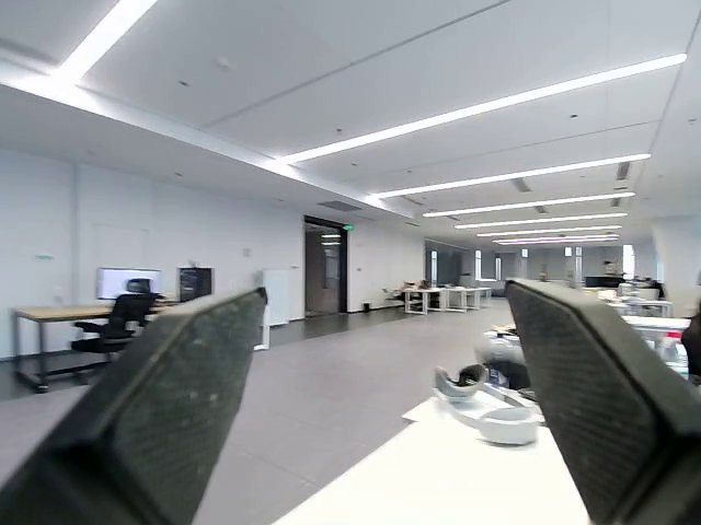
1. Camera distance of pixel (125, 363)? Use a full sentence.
Relative to the camera, pixel (125, 363) sits at a depth of 56 millimeters.
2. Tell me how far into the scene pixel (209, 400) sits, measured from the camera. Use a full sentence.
From where the picture was taken, pixel (209, 400) is about 67 millimeters away.
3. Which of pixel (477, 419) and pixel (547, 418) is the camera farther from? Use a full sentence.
Out of pixel (477, 419) and pixel (547, 418), the one further from the camera is pixel (477, 419).
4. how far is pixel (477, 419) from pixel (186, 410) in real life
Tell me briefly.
Straight-line distance, pixel (186, 410) to pixel (477, 419): 810 millimeters.
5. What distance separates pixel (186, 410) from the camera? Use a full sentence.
The distance from the camera to pixel (186, 410) is 61 millimeters.
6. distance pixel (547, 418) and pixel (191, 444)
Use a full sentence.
Taking depth into account, pixel (547, 418) and pixel (191, 444) are 76 millimeters apart.
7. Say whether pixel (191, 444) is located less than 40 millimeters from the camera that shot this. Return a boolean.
False
